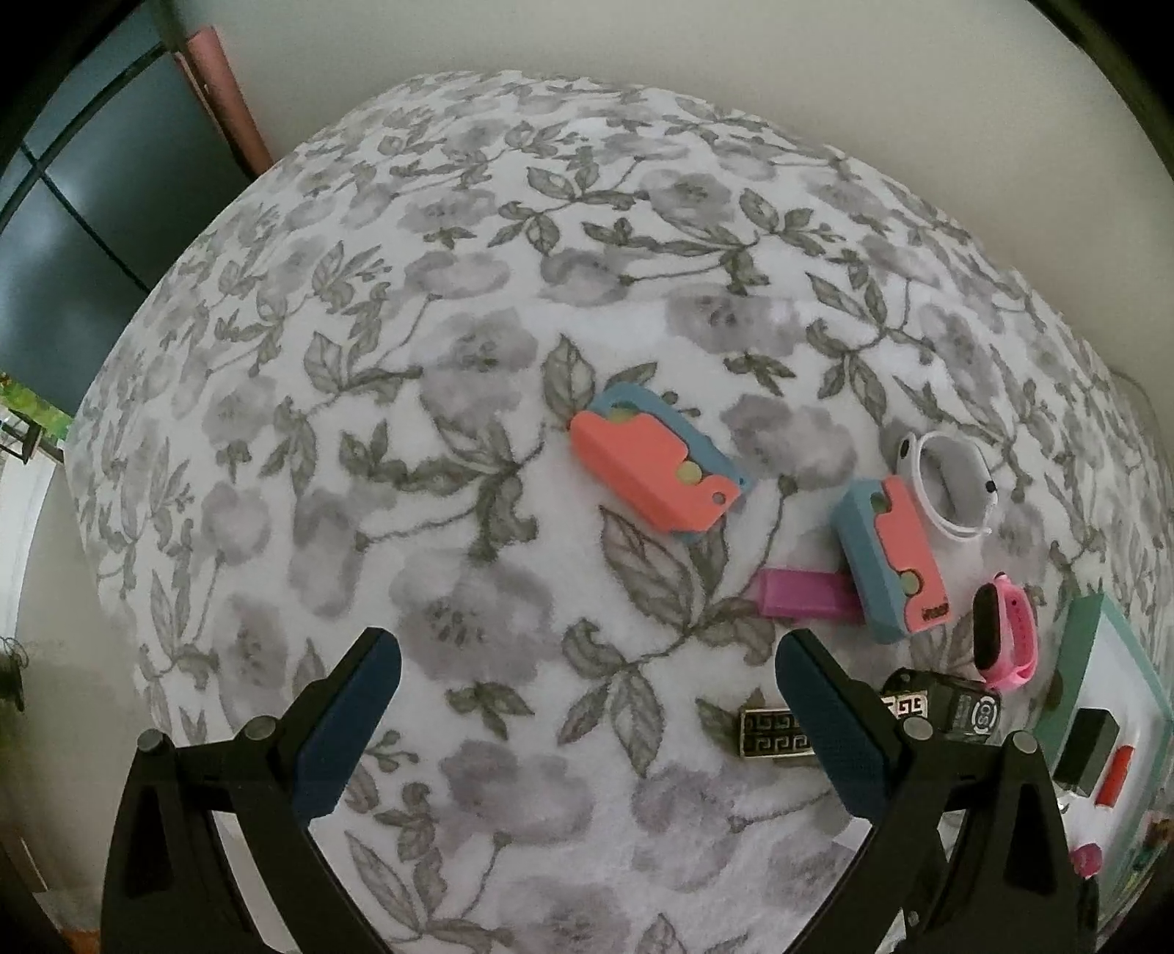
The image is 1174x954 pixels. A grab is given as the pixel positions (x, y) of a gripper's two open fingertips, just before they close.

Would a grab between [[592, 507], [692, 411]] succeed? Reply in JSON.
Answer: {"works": true}

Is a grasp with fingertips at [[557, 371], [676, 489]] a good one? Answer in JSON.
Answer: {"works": false, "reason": "finger_hits_object"}

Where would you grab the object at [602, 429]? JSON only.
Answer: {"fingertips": [[601, 520], [703, 416]]}

